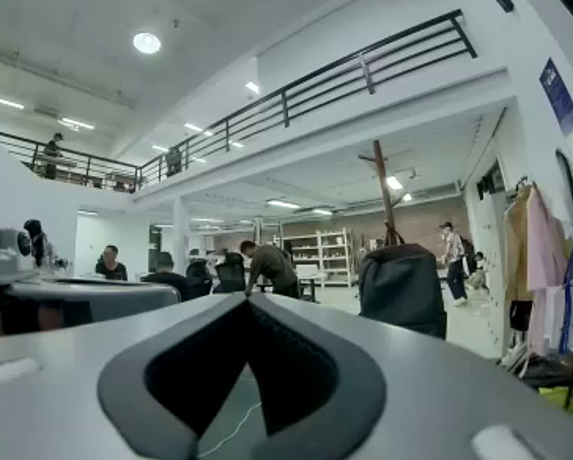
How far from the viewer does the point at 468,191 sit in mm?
5845

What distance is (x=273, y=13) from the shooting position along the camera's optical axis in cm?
332.2

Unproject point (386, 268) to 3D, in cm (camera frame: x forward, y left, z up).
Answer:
(91.3, -38.4, -15.6)

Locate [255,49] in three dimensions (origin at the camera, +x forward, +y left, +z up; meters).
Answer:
(3.694, 0.526, 3.433)

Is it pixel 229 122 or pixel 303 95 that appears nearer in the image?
pixel 303 95

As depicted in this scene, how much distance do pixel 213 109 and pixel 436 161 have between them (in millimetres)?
5619

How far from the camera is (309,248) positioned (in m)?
7.056

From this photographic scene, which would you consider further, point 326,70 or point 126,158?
point 126,158

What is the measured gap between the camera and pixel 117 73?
4.663 metres

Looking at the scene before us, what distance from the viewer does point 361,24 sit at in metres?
2.713

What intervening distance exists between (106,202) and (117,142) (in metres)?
3.611

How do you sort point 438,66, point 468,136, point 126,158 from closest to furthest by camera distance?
point 438,66
point 468,136
point 126,158

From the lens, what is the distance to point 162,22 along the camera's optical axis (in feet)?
11.590

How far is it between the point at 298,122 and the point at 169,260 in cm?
236.2

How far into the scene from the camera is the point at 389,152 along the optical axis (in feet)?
12.256

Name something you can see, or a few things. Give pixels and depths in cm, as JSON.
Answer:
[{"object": "backpack", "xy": [402, 292], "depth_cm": 86.0}]

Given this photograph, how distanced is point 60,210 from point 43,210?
357 mm

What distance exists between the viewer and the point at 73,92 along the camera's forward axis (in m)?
4.799
